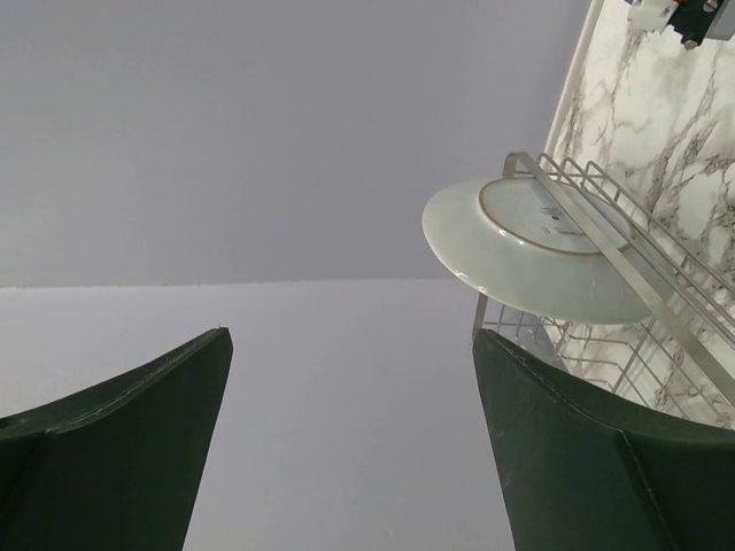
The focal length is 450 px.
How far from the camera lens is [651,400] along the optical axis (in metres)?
0.434

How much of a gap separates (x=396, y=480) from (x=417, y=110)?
46.1 centimetres

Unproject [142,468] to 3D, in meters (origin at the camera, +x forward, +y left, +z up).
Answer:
(0.092, 0.047, -0.039)

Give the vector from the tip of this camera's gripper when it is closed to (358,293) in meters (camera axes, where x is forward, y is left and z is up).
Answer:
(0.585, 0.013, -0.001)

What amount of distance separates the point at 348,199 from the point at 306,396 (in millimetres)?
287

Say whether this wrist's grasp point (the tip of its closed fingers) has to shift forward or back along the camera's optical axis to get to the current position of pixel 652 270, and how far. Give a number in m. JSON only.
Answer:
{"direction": "forward", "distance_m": 0.183}

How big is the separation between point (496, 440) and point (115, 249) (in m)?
0.688

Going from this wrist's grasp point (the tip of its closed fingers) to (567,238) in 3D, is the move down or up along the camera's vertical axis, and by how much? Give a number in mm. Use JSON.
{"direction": "up", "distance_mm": 53}

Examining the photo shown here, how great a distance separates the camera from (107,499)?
8.0 cm

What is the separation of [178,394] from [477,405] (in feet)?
1.733

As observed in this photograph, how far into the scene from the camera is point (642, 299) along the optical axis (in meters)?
0.290

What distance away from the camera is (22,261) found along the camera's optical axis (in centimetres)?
65.8

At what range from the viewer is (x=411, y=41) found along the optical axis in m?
0.542

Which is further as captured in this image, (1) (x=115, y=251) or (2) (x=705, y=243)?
(1) (x=115, y=251)

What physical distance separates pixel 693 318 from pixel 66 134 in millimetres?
716

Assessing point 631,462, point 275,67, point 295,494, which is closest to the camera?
point 631,462

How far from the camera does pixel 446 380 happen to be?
61.2 cm

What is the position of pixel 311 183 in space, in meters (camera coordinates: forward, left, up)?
(0.641, 0.084, 0.140)

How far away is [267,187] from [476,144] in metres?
0.303

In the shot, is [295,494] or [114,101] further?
[114,101]

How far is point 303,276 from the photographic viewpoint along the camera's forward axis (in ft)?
2.433

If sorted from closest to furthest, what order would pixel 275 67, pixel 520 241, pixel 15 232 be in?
pixel 520 241 < pixel 275 67 < pixel 15 232

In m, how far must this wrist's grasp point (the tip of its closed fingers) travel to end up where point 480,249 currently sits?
0.221

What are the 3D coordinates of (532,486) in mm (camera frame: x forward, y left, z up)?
(97, -35, -45)

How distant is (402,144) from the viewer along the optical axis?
24.52 inches

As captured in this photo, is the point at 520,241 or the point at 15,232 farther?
the point at 15,232

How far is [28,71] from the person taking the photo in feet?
1.672
